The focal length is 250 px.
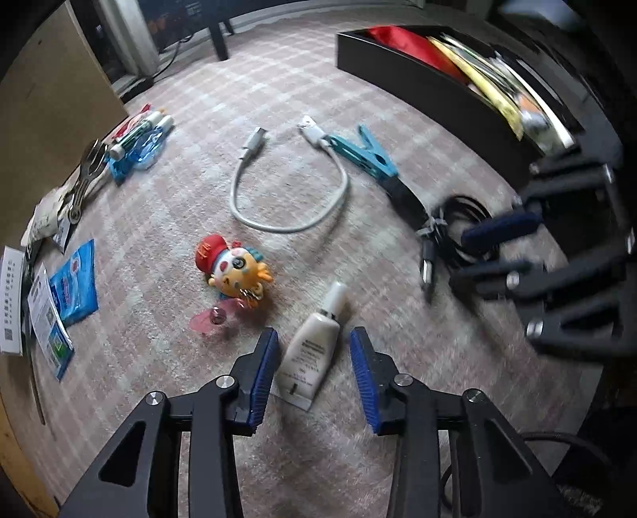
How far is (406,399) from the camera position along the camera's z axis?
0.07 m

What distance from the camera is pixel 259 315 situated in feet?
0.42

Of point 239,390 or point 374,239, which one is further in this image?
point 374,239

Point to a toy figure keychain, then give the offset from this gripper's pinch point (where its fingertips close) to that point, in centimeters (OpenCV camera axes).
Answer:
[235,267], offset (-4.1, -3.4, -1.1)

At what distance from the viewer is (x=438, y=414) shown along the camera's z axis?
0.06 meters

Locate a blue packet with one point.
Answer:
[76, 287]

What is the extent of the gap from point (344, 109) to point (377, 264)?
5.33 inches

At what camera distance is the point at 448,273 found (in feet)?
0.44

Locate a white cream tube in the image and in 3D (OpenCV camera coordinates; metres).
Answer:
(313, 355), at (-0.002, 0.045, 0.117)

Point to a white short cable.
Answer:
(287, 227)

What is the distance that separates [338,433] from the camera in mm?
107

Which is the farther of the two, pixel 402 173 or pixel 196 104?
pixel 196 104

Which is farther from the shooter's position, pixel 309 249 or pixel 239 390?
pixel 309 249

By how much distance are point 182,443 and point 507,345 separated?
21.8 cm

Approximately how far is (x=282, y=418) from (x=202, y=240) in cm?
11.4

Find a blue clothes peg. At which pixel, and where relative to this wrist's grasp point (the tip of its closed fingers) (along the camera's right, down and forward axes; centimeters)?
(366, 155), offset (3.4, -10.8, 1.9)

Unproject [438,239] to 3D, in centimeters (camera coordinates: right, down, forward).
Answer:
(7.4, -1.6, 13.5)

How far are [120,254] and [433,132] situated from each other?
268 mm

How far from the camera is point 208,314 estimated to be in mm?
124

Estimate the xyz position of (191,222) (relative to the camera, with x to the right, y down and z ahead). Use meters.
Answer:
(-0.082, -0.029, 0.144)

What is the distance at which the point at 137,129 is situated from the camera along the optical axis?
154mm

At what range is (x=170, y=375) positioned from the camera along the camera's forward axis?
0.12 m
